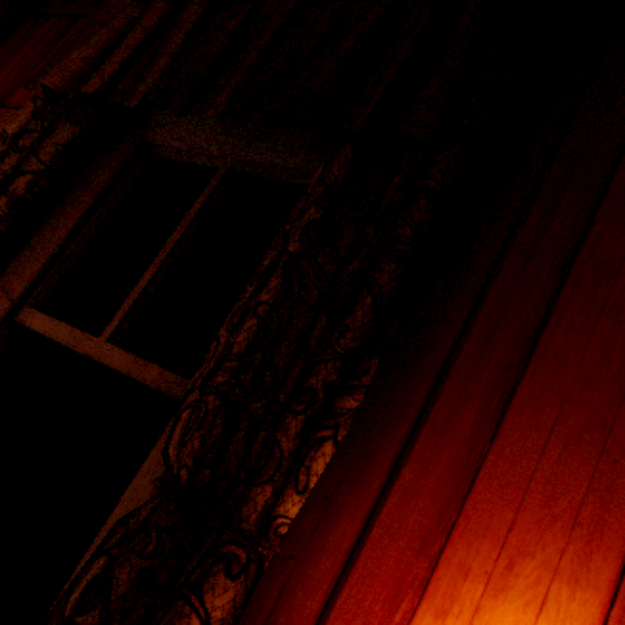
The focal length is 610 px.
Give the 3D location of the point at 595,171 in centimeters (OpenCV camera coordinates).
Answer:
(67, -33, 137)

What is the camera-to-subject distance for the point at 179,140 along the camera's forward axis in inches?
85.6

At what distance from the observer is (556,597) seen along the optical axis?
3.18 ft

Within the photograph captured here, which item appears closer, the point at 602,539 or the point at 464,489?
the point at 602,539

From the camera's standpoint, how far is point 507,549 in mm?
1045

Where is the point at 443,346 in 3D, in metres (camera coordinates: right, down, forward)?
(0.30, 0.08, 1.32)

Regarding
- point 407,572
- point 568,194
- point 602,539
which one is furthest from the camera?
point 568,194

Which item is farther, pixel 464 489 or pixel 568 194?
pixel 568 194

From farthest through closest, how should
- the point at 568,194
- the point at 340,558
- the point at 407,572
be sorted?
the point at 568,194 > the point at 340,558 > the point at 407,572

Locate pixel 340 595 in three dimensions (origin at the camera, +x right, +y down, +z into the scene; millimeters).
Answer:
(61, 540, 1144)

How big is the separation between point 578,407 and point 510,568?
326 mm

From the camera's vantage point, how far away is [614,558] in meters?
0.96

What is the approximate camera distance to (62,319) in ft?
6.69

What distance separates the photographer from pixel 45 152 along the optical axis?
7.27ft

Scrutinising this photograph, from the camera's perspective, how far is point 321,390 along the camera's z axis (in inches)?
47.3

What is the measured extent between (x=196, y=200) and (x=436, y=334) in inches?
39.1

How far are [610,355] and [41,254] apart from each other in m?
1.80

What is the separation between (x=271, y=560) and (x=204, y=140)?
1385mm

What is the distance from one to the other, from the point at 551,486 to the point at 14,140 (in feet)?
7.02

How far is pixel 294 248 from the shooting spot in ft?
4.67

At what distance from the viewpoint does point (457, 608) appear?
1.03 m

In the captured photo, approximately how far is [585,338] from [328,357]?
521 millimetres
